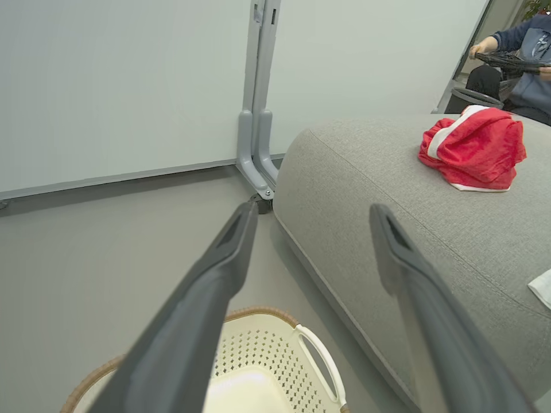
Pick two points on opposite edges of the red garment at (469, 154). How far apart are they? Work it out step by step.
Actual span ≈ 13.8 cm
Edge pixels: (453, 185), (494, 108)
Apparent span = √((494 − 453)² + (185 − 108)²) = 87 px
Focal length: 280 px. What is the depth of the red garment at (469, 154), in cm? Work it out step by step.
Distance = focal length × actual span ÷ apparent span = 280 × 13.8 ÷ 87 = 44.4 cm
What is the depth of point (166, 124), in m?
0.705
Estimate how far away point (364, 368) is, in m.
0.531
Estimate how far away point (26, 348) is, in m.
0.433
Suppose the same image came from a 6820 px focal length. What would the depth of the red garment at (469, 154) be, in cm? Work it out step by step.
Distance = focal length × actual span ÷ apparent span = 6820 × 13.8 ÷ 87 = 1081.8 cm
